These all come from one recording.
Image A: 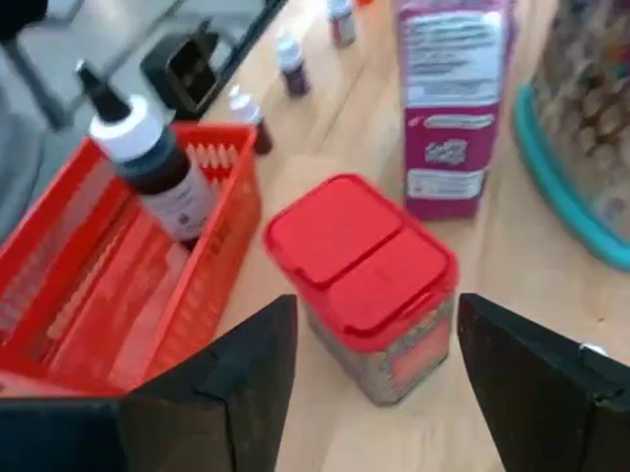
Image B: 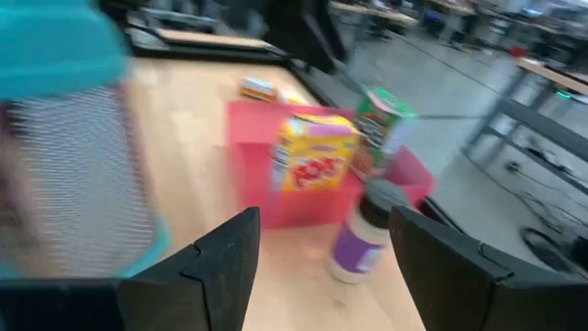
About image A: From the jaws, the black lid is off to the left as seen in the photo.
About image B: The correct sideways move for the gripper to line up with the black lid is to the right.
